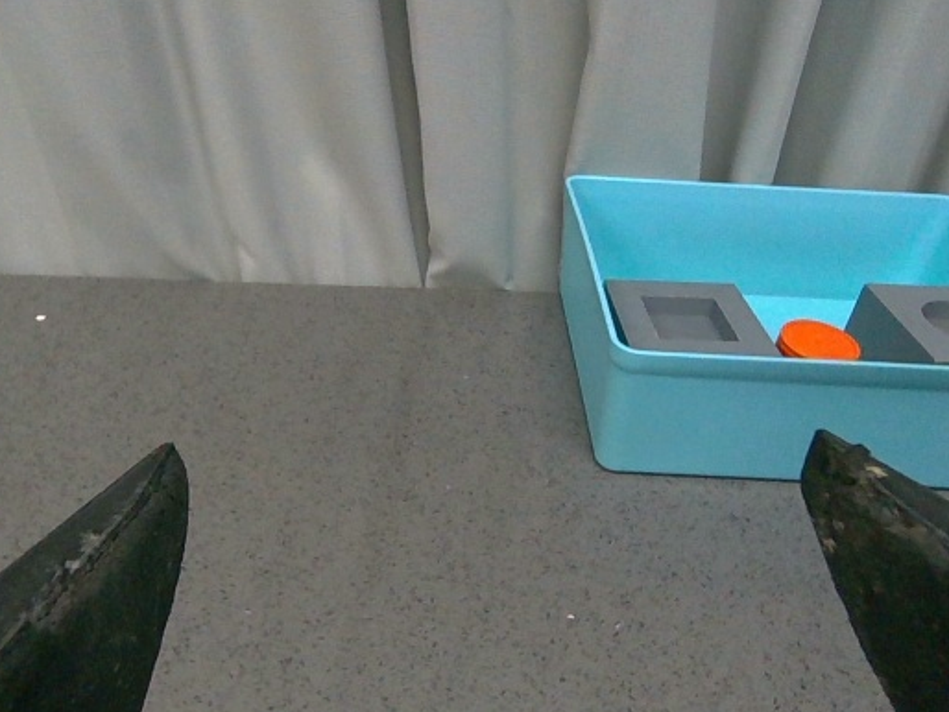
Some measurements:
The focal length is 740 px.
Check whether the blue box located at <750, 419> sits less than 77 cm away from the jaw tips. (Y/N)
Y
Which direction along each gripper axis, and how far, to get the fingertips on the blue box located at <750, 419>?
18.7 cm right, 19.7 cm down, 26.8 cm forward
